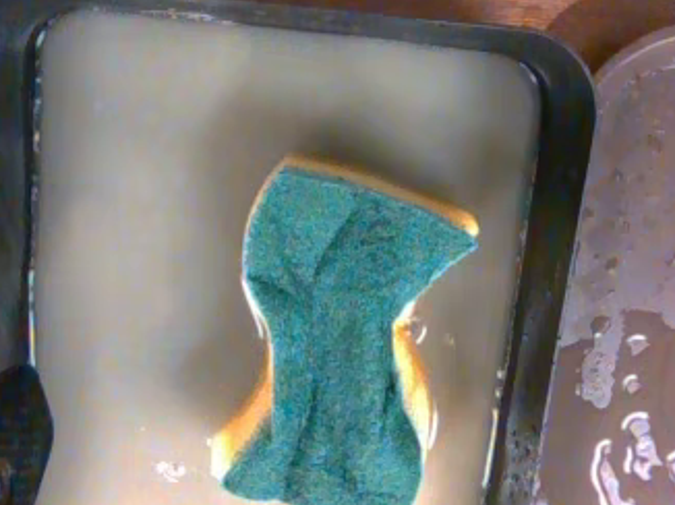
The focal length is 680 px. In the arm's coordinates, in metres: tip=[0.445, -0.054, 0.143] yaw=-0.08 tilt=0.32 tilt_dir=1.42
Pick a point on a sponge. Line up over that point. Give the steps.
Sponge: at (394, 481)
Spot straight below the gripper: (373, 216)
Offset right in the image ≈ 0.007 m
Offset up in the image ≈ -0.092 m
Image right, in the arm's axes = (cos(yaw), sin(yaw)) = (cos(-0.08), sin(-0.08)) = (0.997, -0.080)
Image up, in the arm's axes = (-sin(yaw), cos(yaw)) = (0.080, 0.997)
Move = offset right × image right + offset up × image up = 0.007 × (0.997, -0.080) + (-0.092) × (0.080, 0.997) = (0.000, -0.092) m
Target = tip + move = (0.445, -0.054) + (0.000, -0.092) = (0.445, -0.146) m
Length of the move = √(0.000² + (-0.092)²) = 0.092 m
Lined up to begin with (within 0.02 m)? 0.092 ≥ 0.02, so no
